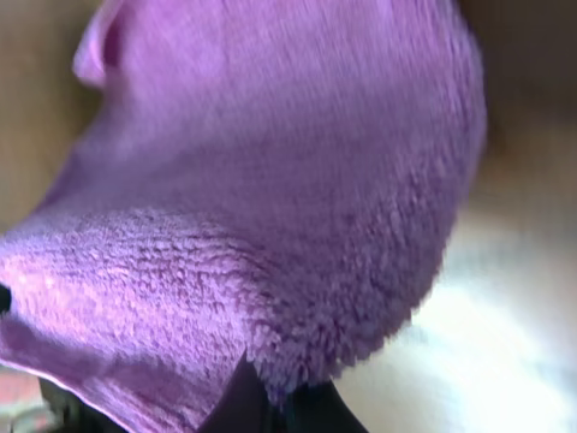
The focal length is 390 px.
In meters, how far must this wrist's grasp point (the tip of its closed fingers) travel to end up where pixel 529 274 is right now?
0.11

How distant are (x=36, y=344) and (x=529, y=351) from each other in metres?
0.26

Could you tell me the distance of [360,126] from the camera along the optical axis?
0.16 m

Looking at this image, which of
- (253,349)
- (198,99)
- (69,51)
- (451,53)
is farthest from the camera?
(69,51)

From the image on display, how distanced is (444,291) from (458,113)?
0.243ft

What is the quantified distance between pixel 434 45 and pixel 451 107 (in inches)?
0.97

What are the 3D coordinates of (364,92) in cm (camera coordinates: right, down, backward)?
(3.1, -5.1, -16.0)

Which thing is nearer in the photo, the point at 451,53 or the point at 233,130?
the point at 451,53

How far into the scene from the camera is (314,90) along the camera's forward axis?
175 millimetres

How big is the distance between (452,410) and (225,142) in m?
0.17

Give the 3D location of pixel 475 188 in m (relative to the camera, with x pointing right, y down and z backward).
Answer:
(0.071, -0.011, -0.152)

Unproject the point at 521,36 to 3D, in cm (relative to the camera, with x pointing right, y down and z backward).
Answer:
(7.9, -6.1, -13.4)

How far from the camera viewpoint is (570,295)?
139 mm

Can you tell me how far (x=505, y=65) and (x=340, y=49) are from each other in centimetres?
6.3

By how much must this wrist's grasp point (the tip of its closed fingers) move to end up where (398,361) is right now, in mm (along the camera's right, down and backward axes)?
(56, 34, -91)

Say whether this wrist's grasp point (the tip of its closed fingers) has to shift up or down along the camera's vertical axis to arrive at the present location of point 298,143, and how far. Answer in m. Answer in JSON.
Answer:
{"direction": "up", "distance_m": 0.067}

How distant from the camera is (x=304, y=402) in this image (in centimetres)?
6.3

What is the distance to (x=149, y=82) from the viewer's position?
0.25m

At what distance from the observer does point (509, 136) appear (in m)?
0.14

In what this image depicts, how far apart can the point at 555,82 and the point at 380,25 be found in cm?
6.4

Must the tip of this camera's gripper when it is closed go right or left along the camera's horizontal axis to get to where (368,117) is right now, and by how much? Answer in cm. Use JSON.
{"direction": "right", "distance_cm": 3.6}

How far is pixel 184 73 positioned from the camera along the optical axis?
0.750 feet

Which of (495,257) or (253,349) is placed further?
(495,257)

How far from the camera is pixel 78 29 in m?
0.32

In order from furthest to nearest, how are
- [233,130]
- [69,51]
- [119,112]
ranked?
[69,51]
[119,112]
[233,130]

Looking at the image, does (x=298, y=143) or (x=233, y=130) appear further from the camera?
(x=233, y=130)

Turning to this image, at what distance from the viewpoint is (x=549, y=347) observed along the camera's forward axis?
0.15m
